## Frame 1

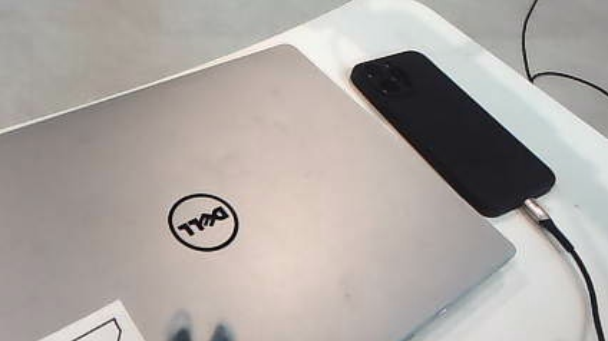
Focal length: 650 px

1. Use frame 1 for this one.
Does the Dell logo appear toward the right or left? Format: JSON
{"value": "left"}
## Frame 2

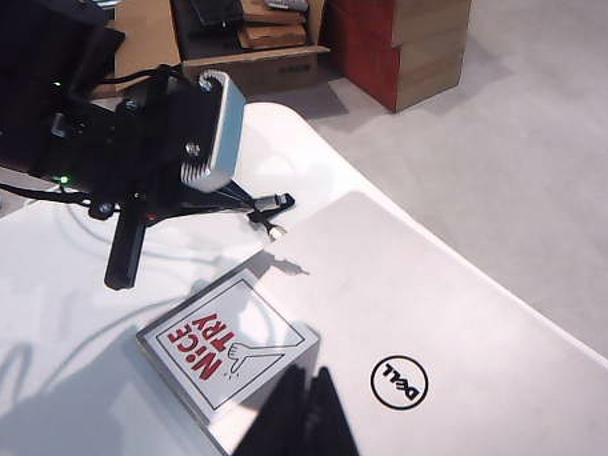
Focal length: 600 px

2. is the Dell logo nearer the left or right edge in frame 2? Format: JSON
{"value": "right"}
